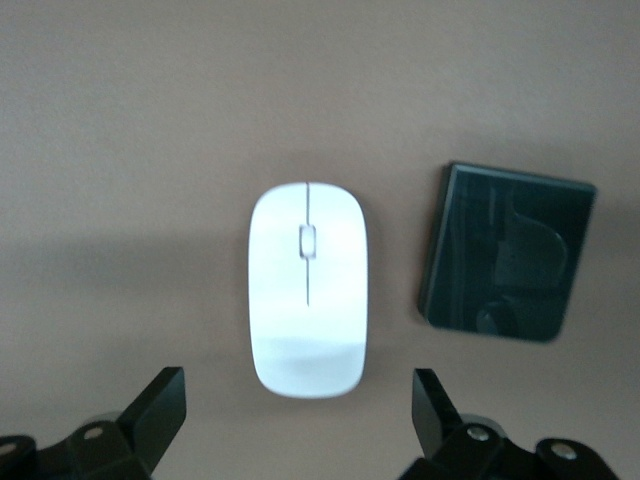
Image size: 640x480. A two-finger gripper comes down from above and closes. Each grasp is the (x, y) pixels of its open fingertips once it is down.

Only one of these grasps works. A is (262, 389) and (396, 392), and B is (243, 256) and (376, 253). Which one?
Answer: B

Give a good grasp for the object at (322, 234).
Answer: [[234, 287], [384, 286]]

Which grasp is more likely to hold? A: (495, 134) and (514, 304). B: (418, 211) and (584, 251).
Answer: B

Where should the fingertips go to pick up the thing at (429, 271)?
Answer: [[413, 239], [581, 266]]

